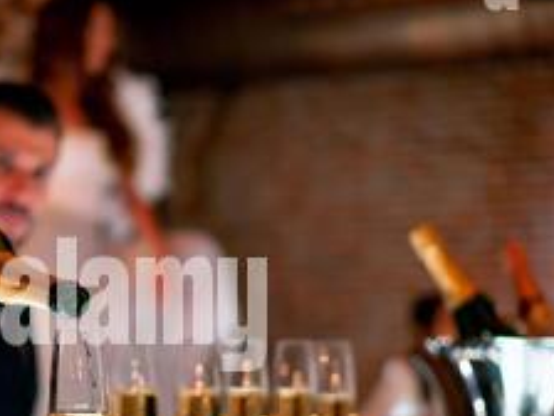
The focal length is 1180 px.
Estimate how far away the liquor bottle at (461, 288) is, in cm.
179.7
